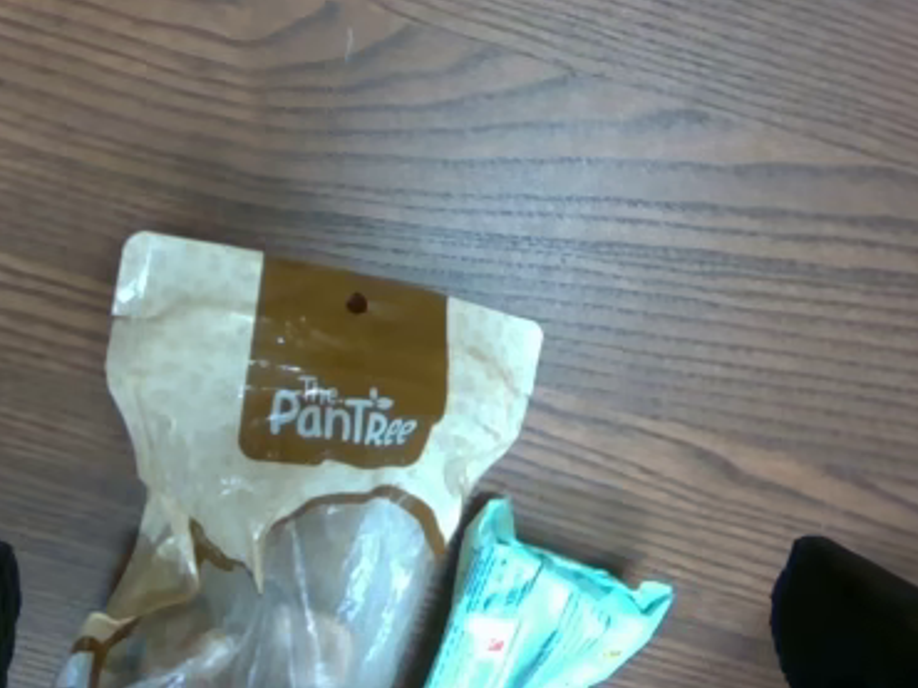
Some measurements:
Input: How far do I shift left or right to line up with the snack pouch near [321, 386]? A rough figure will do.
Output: left by 20mm
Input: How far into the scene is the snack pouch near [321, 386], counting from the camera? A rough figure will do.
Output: 252mm
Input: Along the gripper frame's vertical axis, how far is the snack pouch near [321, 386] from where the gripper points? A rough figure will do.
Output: down by 66mm
